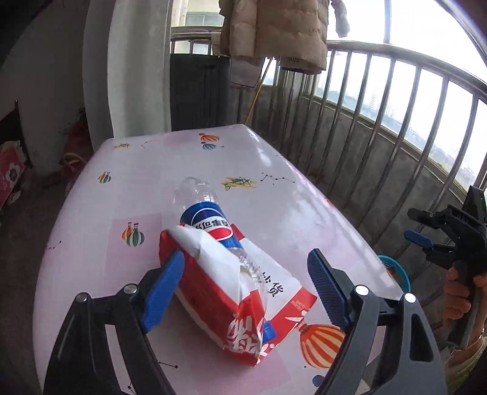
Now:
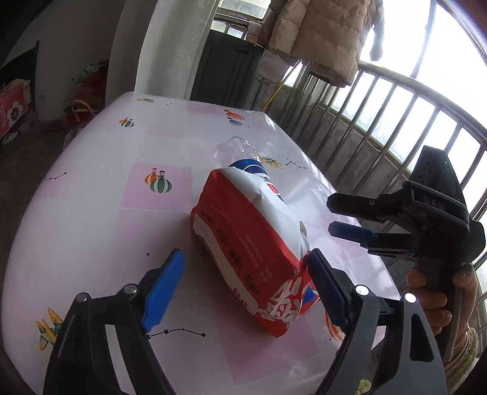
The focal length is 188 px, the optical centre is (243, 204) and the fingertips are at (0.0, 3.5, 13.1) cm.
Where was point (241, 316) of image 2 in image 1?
[212, 349]
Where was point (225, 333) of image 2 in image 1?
[197, 365]
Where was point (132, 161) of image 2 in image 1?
[111, 219]
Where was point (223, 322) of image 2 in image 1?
[194, 356]
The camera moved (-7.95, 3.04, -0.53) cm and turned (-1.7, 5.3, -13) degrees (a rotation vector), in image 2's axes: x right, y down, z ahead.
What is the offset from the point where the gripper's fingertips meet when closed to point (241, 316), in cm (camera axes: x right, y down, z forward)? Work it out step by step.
In image 1: (212, 349)
Lens distortion: too large to triangulate
Depth by eye ≈ 15.3 cm
Right of the camera ≈ -0.2 cm
Down from the camera ≈ 10.4 cm
From the fingertips = (right, down, depth) - fingertips = (-0.2, 10.4, 15.3) - (0.0, 3.5, 13.1) = (-0.2, 6.9, 2.2) cm
Would closing now pinch that exact spot? no
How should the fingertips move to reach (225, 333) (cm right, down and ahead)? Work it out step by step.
In image 1: (197, 365)
Lens distortion: too large to triangulate
Depth by eye ≈ 13.6 cm
Right of the camera ≈ -1.6 cm
Down from the camera ≈ 11.3 cm
From the fingertips = (right, down, depth) - fingertips = (-1.6, 11.3, 13.6) - (0.0, 3.5, 13.1) = (-1.6, 7.8, 0.5) cm
Would closing now pinch that exact spot? no
